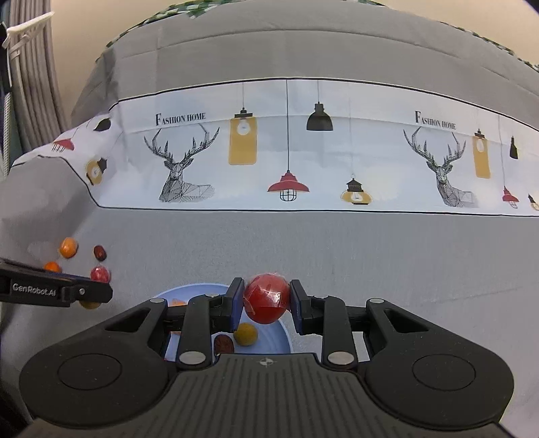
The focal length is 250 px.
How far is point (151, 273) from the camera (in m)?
0.345
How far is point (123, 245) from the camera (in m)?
0.396
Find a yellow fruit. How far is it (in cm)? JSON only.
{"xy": [246, 335], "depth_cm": 24.6}
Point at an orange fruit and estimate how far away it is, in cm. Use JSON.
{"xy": [68, 248], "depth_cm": 36.1}
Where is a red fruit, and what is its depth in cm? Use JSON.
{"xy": [266, 297], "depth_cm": 12.9}
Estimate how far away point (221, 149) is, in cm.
53.1
